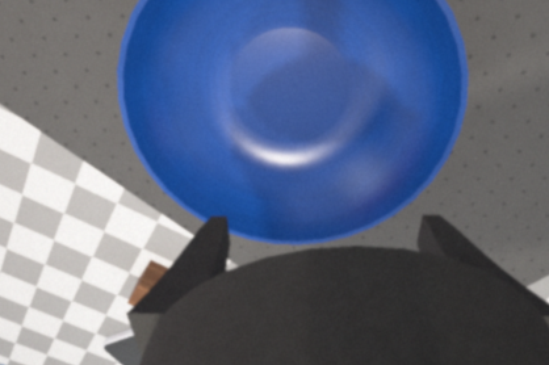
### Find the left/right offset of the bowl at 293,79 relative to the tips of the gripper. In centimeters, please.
left by 0.7cm

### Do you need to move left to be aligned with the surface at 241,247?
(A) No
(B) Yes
B

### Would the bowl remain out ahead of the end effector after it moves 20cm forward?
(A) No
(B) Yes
A

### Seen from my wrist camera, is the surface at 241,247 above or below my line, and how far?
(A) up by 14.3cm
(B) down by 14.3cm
B

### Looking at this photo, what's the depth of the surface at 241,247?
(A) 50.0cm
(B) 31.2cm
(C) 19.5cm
B

